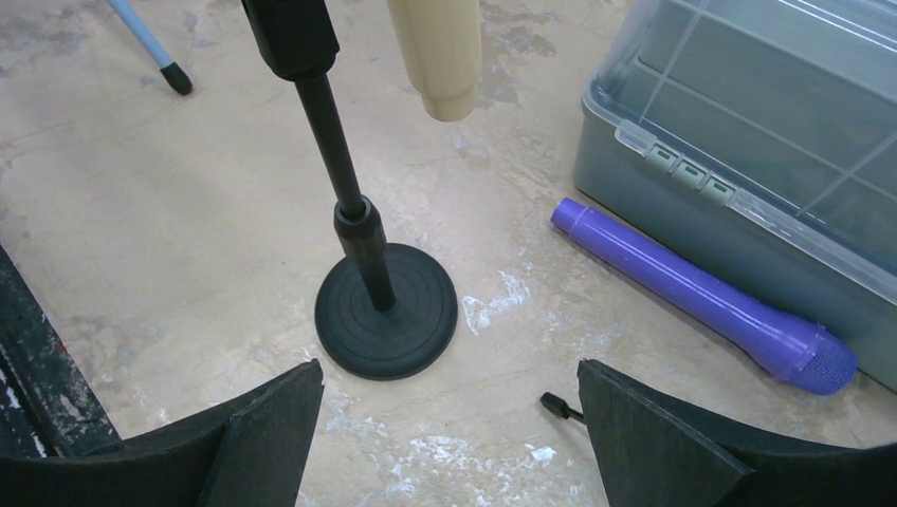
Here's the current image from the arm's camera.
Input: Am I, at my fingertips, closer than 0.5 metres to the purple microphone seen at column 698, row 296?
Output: Yes.
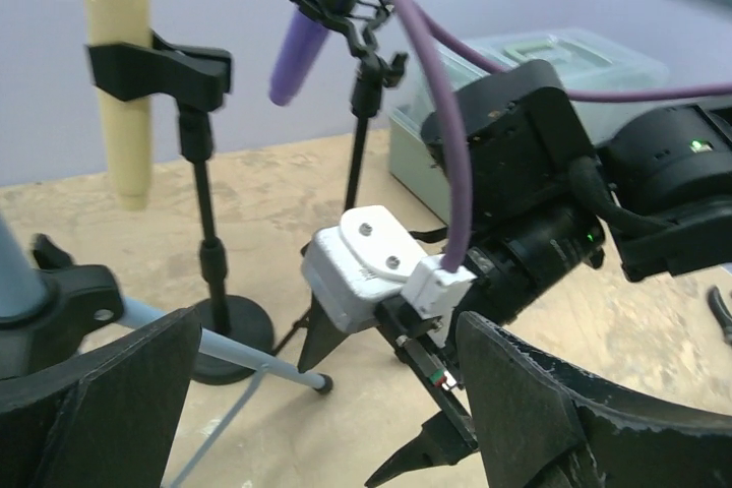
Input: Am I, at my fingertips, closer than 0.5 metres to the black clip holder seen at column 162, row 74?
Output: Yes.
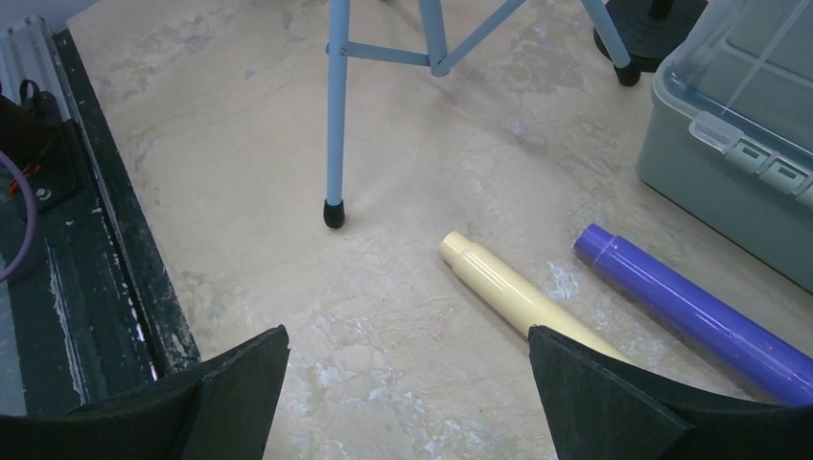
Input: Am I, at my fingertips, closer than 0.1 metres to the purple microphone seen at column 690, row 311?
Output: No.
